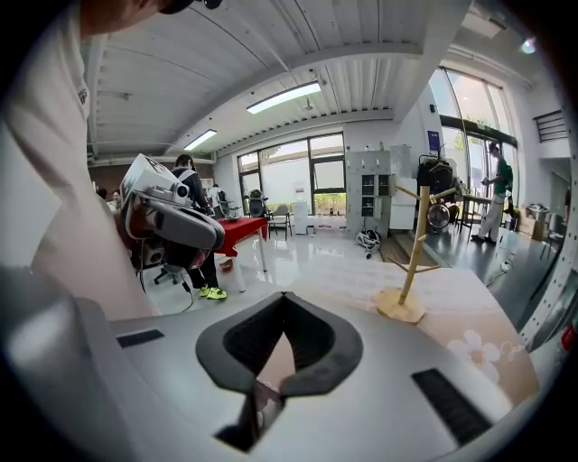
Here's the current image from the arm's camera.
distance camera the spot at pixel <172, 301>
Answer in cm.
Around 130.0 centimeters
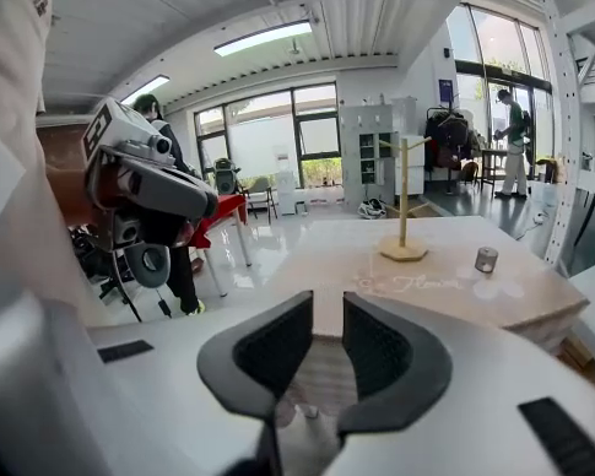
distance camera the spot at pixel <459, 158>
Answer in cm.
Around 205.5 centimeters
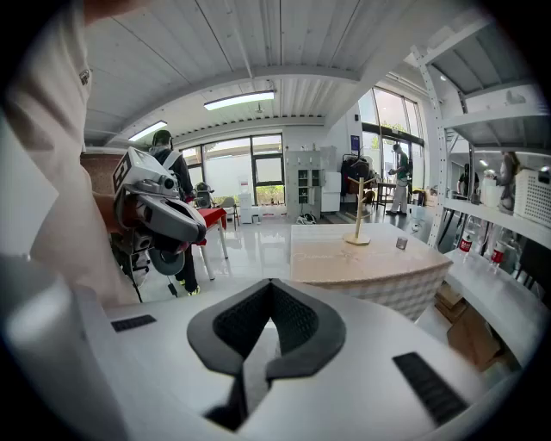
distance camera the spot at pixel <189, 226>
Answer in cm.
Around 14.4 centimeters
